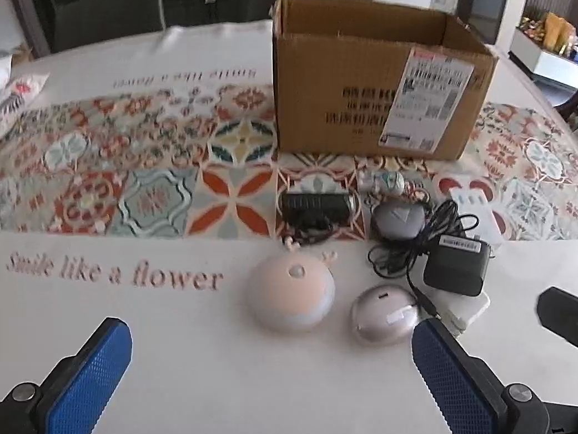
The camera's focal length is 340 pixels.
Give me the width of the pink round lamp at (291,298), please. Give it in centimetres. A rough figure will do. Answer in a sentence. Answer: The estimated width of the pink round lamp at (291,298) is 7 centimetres.
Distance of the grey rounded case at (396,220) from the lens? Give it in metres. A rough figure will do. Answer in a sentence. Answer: The grey rounded case at (396,220) has a depth from the camera of 0.31 metres.
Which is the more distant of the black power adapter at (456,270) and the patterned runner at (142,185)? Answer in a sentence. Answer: Checking the black power adapter at (456,270) against the patterned runner at (142,185), the farther from the camera turns out to be the patterned runner.
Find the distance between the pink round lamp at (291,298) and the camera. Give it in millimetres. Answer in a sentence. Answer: From the lens, the pink round lamp at (291,298) is about 263 millimetres away.
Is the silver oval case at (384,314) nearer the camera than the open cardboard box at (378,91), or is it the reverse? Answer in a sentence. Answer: Comparing the silver oval case at (384,314) and the open cardboard box at (378,91), the smaller distance from the camera belongs to the silver oval case.
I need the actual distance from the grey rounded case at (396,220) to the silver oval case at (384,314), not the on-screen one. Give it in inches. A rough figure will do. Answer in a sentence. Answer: The Euclidean distance from the grey rounded case at (396,220) to the silver oval case at (384,314) measures 4 inches.
